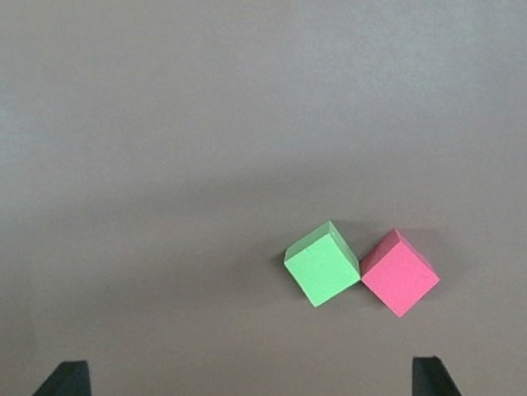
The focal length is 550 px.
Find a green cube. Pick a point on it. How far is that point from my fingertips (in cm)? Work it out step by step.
Where the fingertips would meet: at (252, 368), depth ≈ 16.4 cm
Green cube: at (321, 259), depth ≈ 57.7 cm
Ahead = object depth - fingertip depth = 57.7 - 16.4 = 41.3 cm
Right of the fingertips ≈ 4.5 cm
Down from the fingertips ≈ 3.5 cm
Distance = √(ahead² + right² + down²) = √(41.3² + 4.5² + 3.5²) = 41.7 cm
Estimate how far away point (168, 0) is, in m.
0.61
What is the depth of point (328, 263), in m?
0.58
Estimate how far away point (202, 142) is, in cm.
63.0
